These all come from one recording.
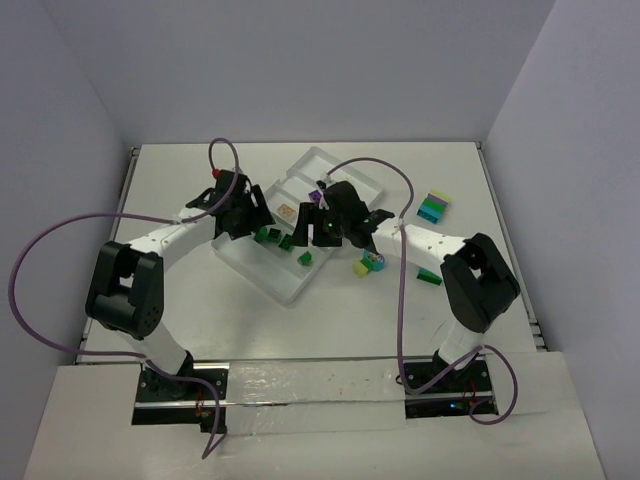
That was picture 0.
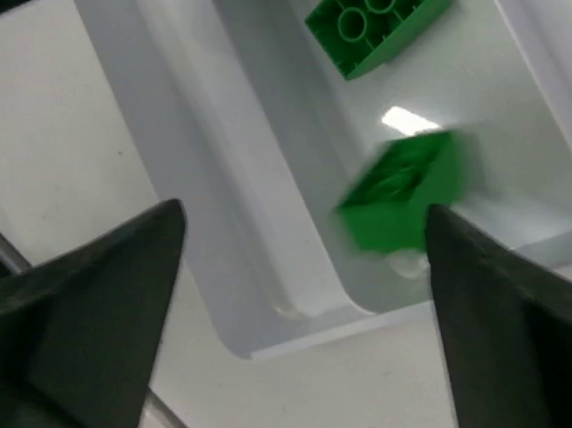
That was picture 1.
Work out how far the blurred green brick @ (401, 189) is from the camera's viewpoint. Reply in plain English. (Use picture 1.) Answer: In camera coordinates, the blurred green brick @ (401, 189) has a depth of 0.187 m.
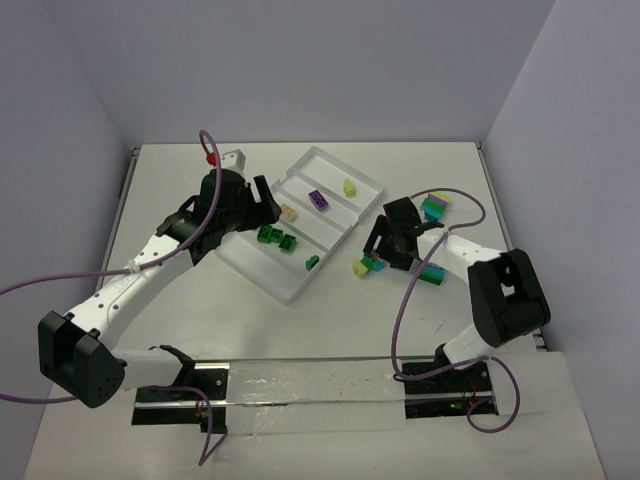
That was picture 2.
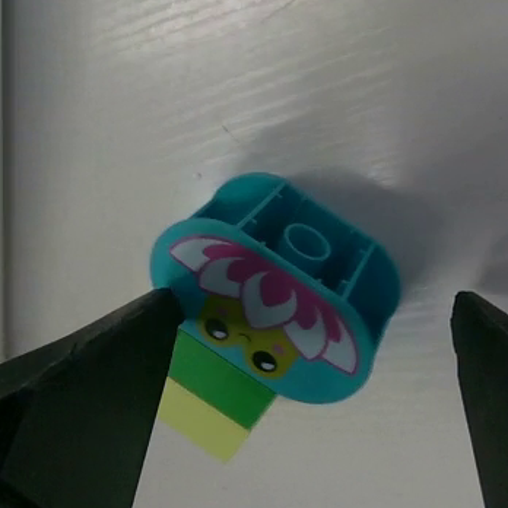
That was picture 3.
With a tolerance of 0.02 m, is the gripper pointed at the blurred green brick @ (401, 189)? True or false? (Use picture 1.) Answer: False.
